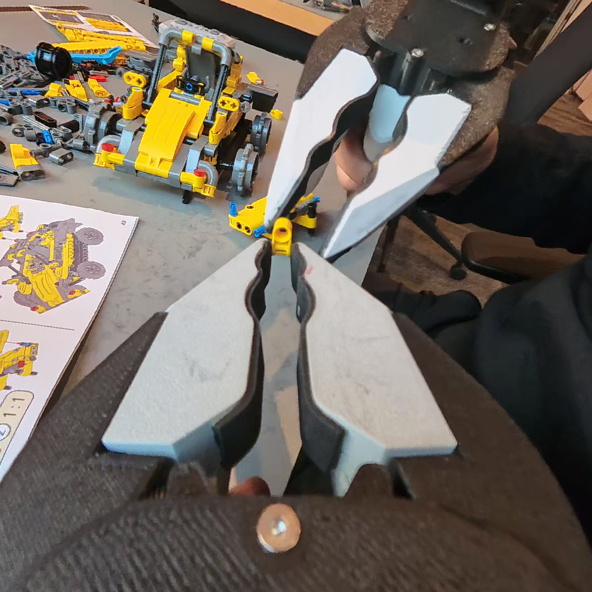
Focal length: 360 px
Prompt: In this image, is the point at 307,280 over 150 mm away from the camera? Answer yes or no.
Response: No.

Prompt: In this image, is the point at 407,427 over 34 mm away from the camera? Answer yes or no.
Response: Yes.

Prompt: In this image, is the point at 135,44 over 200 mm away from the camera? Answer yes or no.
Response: Yes.

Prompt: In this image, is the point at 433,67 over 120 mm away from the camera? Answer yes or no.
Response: Yes.

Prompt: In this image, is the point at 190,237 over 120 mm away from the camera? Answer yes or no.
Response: Yes.

